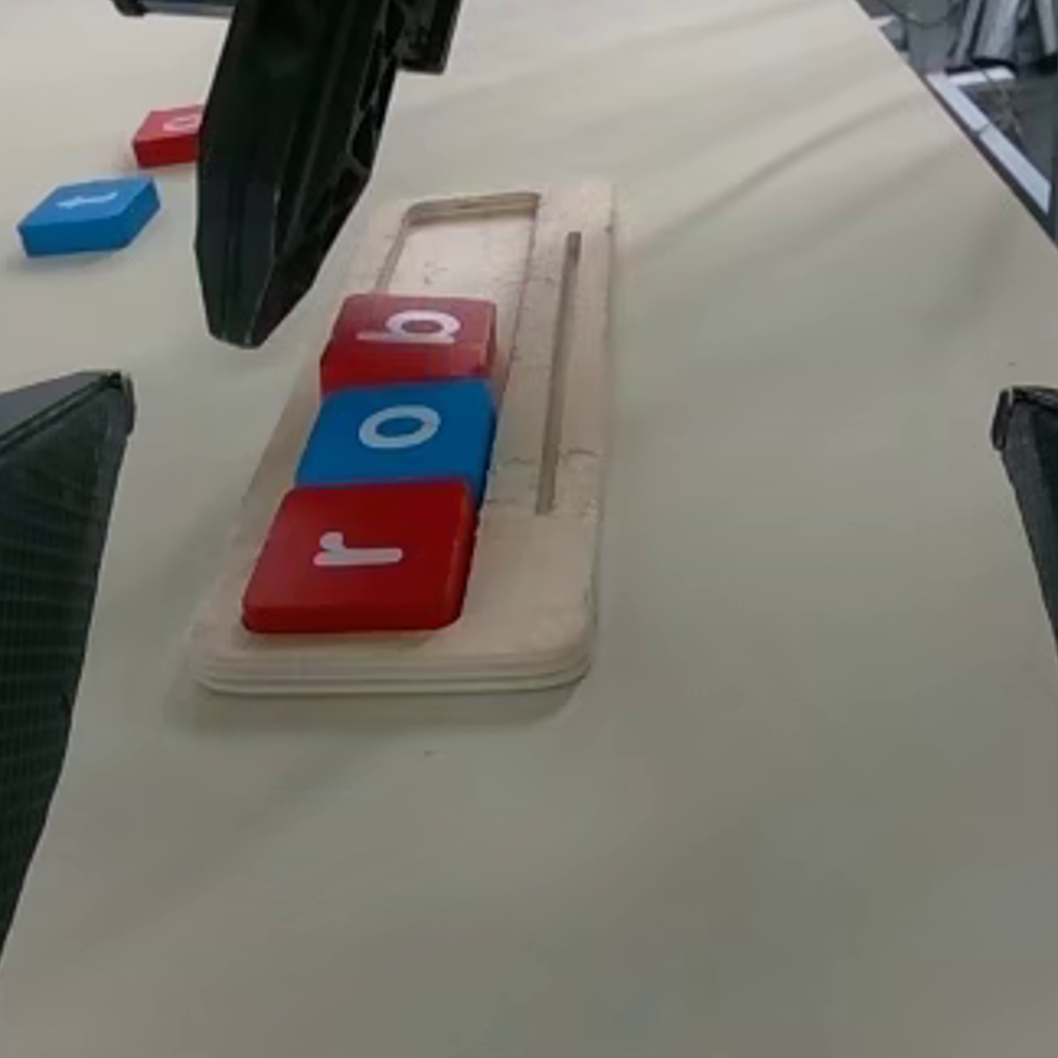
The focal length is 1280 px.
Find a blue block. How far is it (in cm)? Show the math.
Pixel: (406, 429)
Edge pixels: (315, 425), (491, 442)
Apparent span = √((491 - 315)² + (442 - 425)²) = 177 px
Real span ≈ 3.2 cm
Distance = focal length × real span / apparent span = 1280 × 3.2 / 177 = 23.1 cm
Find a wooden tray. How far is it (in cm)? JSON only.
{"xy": [530, 256], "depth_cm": 29.0}
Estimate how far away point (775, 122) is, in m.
0.380
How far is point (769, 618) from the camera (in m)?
0.192
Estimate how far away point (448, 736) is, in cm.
18.2
